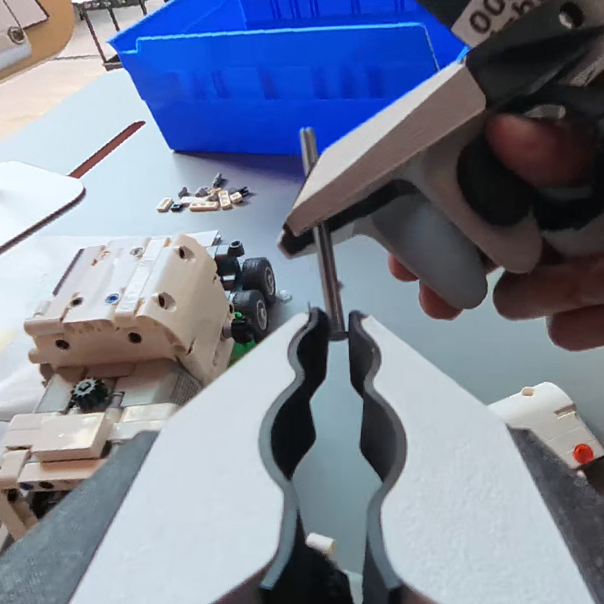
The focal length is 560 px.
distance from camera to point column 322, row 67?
I'd estimate 17.8 inches.
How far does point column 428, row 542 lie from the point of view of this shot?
Maybe 2.8 inches.
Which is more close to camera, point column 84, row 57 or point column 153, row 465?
Closer: point column 153, row 465
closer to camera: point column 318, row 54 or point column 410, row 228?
It looks like point column 410, row 228 is nearer.
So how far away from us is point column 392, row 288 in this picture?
The depth is 14.1 inches.
